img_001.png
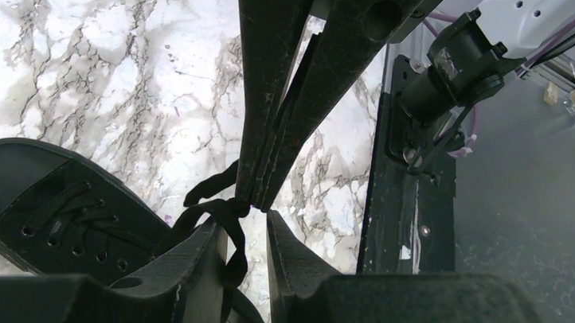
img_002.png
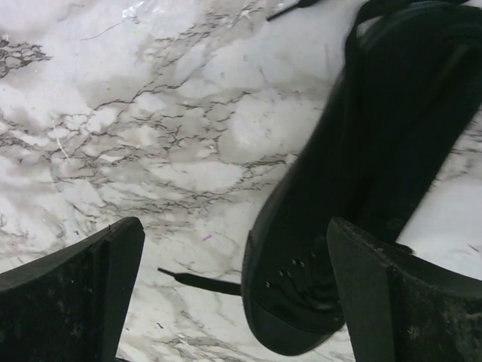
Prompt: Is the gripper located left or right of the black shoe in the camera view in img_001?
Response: Right.

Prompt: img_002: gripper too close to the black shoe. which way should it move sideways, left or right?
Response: Left.

